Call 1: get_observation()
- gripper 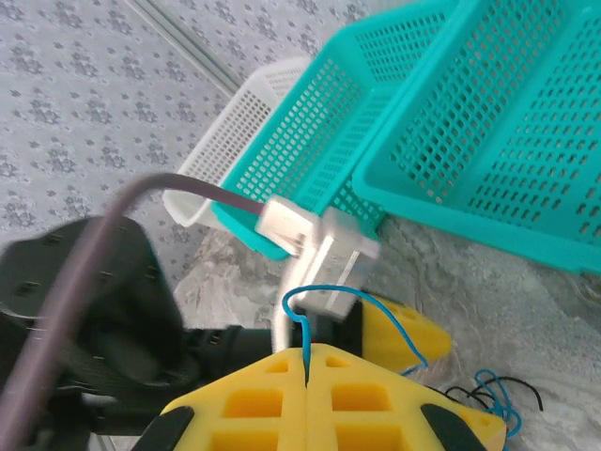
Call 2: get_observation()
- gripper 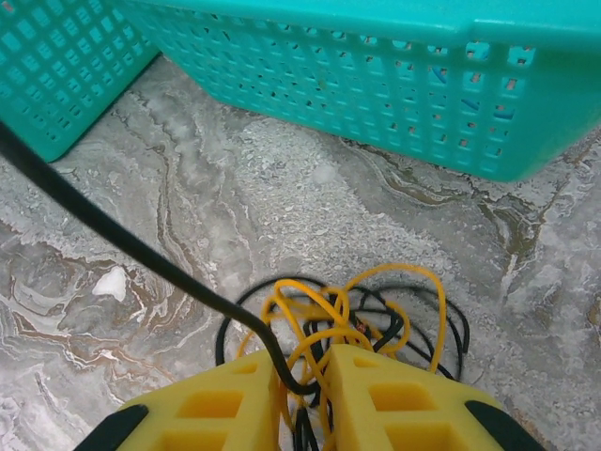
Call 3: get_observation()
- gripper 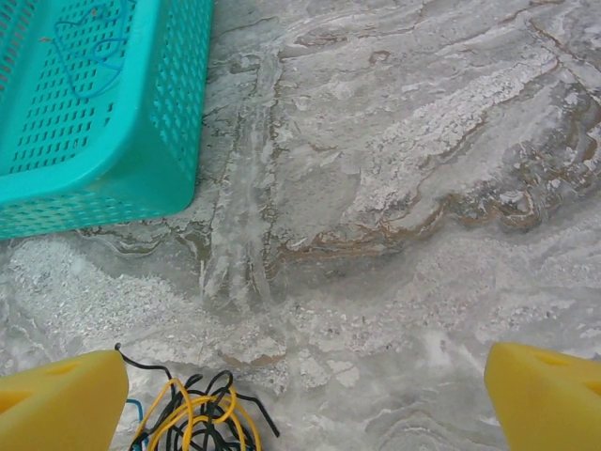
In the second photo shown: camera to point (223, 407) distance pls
7.1 cm.

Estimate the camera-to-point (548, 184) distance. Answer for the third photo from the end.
31.2 cm.

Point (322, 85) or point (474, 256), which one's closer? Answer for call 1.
Point (474, 256).

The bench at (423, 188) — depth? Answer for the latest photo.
21.1 cm.

